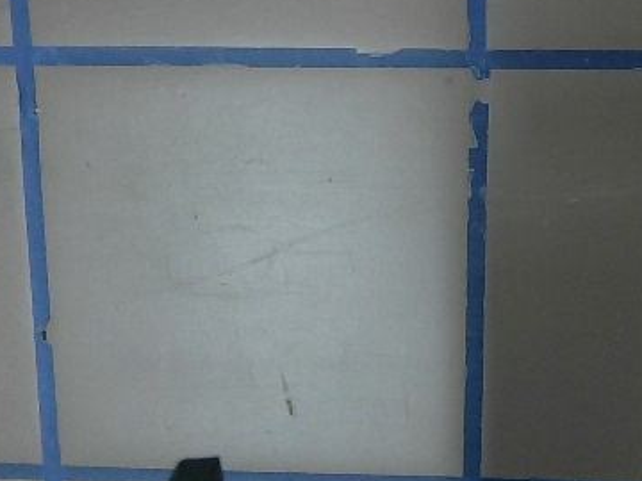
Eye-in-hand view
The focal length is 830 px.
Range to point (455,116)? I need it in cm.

~42.4 centimeters

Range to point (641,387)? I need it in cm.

~44.5 centimeters

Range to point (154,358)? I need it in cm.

~48.2 centimeters

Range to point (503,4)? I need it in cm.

~40.6 centimeters

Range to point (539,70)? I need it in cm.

~41.2 centimeters

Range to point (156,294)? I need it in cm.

~47.2 centimeters

